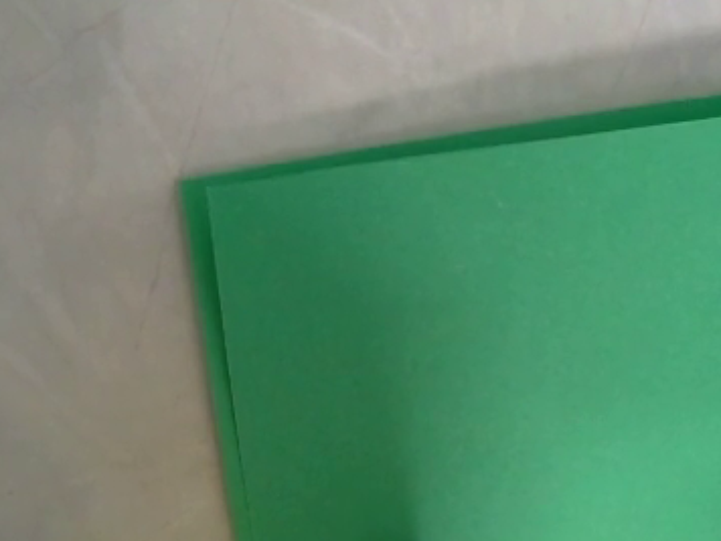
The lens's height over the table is 6 centimetres.
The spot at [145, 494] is 0 centimetres above the table.
